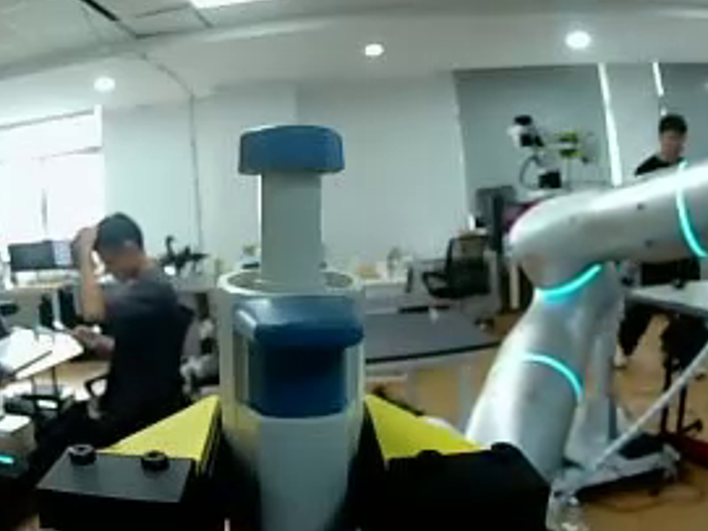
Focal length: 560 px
Which is nearer to the camera, would you say: point (628, 82) or point (220, 58)? Answer: Point (220, 58)
Find the depth of point (92, 438). Round it. Answer: Roughly 6 feet
Report the depth value at point (312, 35). Round it. Answer: Roughly 13 feet
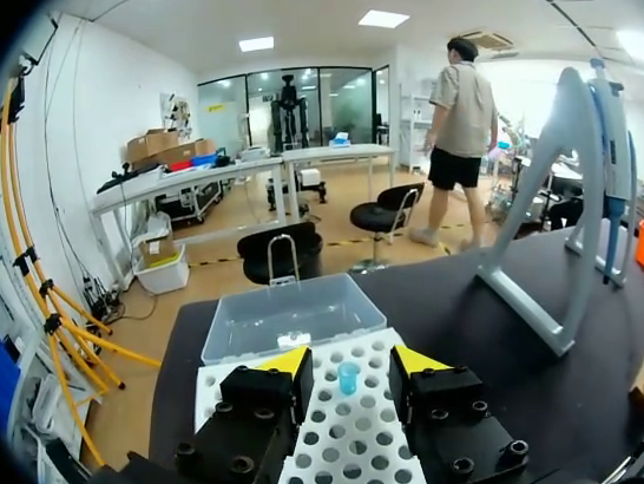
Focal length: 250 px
Which is nearer to the camera, would you say: point (461, 419) or point (310, 132)? Answer: Point (461, 419)
Find the depth of point (245, 211). Round it. Answer: Roughly 10 feet
Report the depth value at point (421, 226). Round it. Answer: Roughly 7 feet
